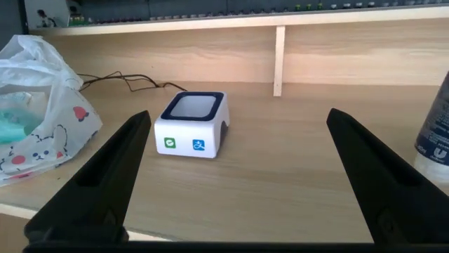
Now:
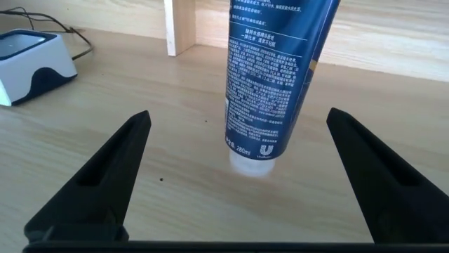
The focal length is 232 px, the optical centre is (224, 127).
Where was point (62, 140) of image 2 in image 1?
[288, 178]
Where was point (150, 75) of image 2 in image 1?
[281, 115]
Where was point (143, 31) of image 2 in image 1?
[228, 77]
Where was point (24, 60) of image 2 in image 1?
[219, 117]
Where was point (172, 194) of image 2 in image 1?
hidden
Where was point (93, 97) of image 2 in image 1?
[263, 140]
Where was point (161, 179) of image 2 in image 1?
hidden
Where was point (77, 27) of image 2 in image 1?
[160, 81]
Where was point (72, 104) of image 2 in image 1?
[254, 148]
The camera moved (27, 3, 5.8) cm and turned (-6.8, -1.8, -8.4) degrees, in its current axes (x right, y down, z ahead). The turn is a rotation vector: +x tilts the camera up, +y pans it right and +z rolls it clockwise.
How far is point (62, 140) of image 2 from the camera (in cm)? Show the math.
Same point in image 1: (288, 178)
Lens distortion: small
With the camera's turn undone = (288, 178) rotated by (6.8, 1.8, 8.4) degrees = (288, 159)
Parallax in x = 288 - 62 = 226 px
Pixels from centre = 288 - 224 = 64 px
Depth = (focal length * move right - pixels from centre * move ahead) / parallax = (232 * 27 - 64 * 5.8) / 226 = (6264 - 371.2) / 226 = 5892.8 / 226 = 26.1 cm
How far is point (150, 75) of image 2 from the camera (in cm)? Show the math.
Same point in image 1: (281, 115)
Lens distortion: small
With the camera's turn undone = (281, 115) rotated by (6.8, 1.8, 8.4) degrees = (293, 96)
Parallax in x = 293 - 150 = 143 px
Pixels from centre = 293 - 224 = 69 px
Depth = (focal length * move right - pixels from centre * move ahead) / parallax = (232 * 27 - 69 * 5.8) / 143 = (6264 - 400.2) / 143 = 5863.8 / 143 = 41.0 cm
